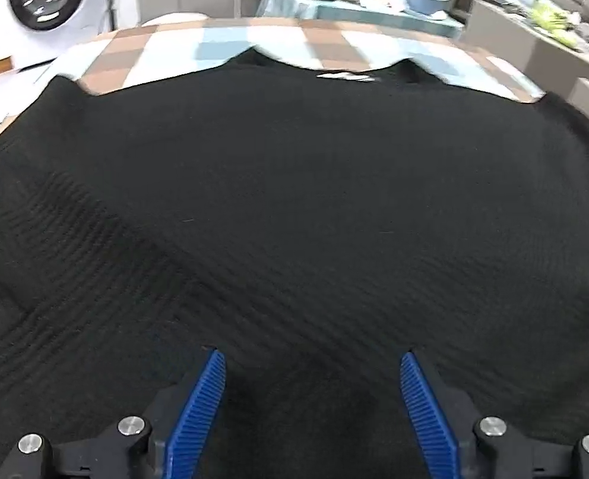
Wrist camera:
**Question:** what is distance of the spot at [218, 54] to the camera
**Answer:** 40.2 cm

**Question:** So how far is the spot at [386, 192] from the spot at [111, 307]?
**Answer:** 17.7 cm

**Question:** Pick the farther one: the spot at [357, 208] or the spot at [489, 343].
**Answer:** the spot at [357, 208]

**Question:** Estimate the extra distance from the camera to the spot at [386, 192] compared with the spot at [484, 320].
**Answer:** 5.8 cm

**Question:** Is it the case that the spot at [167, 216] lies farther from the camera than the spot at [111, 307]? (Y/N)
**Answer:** Y

